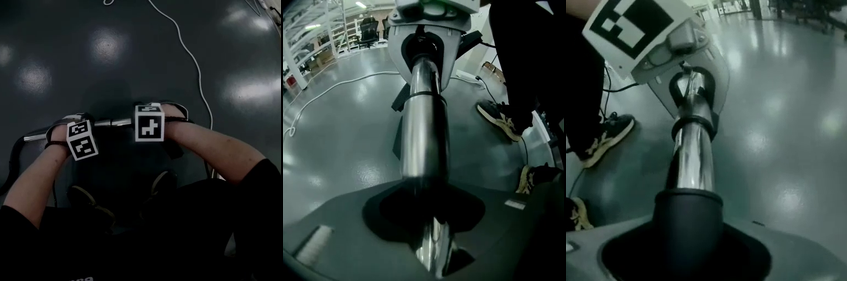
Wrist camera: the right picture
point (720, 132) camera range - 34.1 cm
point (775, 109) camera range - 35.1 cm
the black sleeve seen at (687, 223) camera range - 6.2 cm
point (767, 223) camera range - 18.7 cm
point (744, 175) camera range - 25.6 cm
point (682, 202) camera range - 7.1 cm
